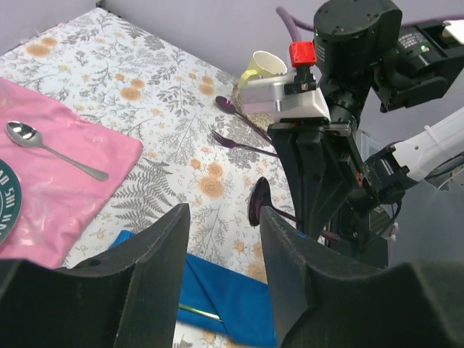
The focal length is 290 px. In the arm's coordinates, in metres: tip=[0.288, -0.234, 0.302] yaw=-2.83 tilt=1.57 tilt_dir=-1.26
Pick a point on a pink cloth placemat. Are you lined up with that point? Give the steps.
Pink cloth placemat: pixel (63, 197)
Where the gripper would land if lowered vertically: (152, 325)
Offset right in the picture ~ -0.153 m
Offset up in the picture ~ 0.150 m
Picture right, in the arm's axes = (cos(yaw), sin(yaw)) = (cos(-2.83), sin(-2.83)) = (-0.952, -0.307)
Picture up, in the arm's axes = (-sin(yaw), cos(yaw)) = (0.307, -0.952)
Move = offset right * picture right + offset up * picture up = -0.153 * (-0.952, -0.307) + 0.150 * (0.307, -0.952) = (0.192, -0.096) m
Target = tip + move = (0.288, -0.234) + (0.192, -0.096) = (0.480, -0.330) m
Distance to move = sqrt(0.192**2 + (-0.096)**2) = 0.215 m
Lined up (within 0.02 m)? 0.215 >= 0.02, so no
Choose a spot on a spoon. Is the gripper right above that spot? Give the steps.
Spoon: pixel (22, 133)
Where the gripper would land if lowered vertically: (152, 325)
Offset right in the picture ~ -0.242 m
Offset up in the picture ~ 0.239 m
Picture right, in the arm's axes = (cos(yaw), sin(yaw)) = (cos(-2.83), sin(-2.83)) = (-0.952, -0.307)
Picture up, in the arm's axes = (-sin(yaw), cos(yaw)) = (0.307, -0.952)
Move = offset right * picture right + offset up * picture up = -0.242 * (-0.952, -0.307) + 0.239 * (0.307, -0.952) = (0.304, -0.153) m
Target = tip + move = (0.288, -0.234) + (0.304, -0.153) = (0.592, -0.387) m
Distance to move = sqrt(0.304**2 + (-0.153)**2) = 0.340 m
Lined up (within 0.02 m)? 0.340 >= 0.02, so no
